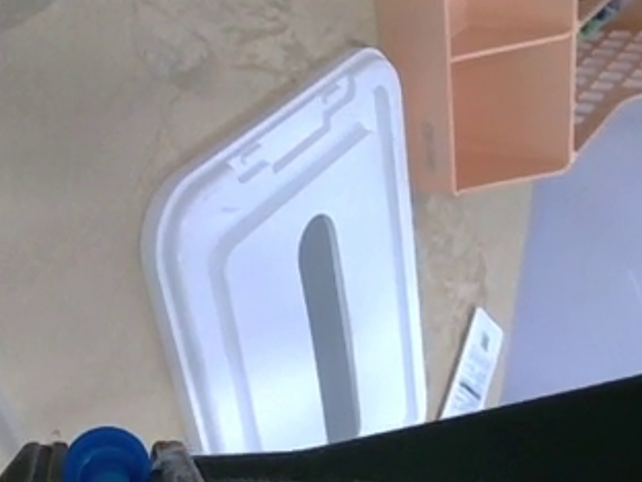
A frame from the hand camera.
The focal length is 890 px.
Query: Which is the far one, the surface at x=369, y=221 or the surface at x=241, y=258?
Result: Looks like the surface at x=369, y=221.
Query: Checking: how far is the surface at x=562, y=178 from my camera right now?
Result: About 32 inches from the camera.
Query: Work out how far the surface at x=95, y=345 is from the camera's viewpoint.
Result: The surface at x=95, y=345 sits about 15 inches away.
